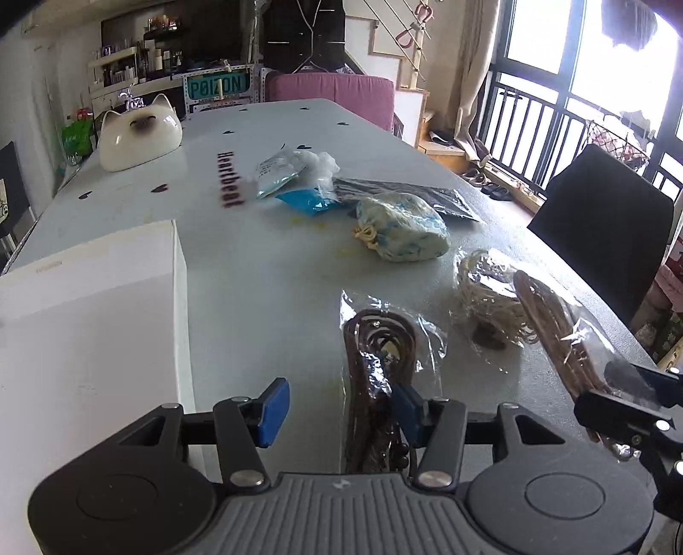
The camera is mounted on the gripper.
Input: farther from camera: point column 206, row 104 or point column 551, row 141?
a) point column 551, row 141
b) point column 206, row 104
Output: a) point column 551, row 141
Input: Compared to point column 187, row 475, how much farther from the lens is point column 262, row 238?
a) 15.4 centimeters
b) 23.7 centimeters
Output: b) 23.7 centimeters
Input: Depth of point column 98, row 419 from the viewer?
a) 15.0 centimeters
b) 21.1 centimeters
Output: a) 15.0 centimeters
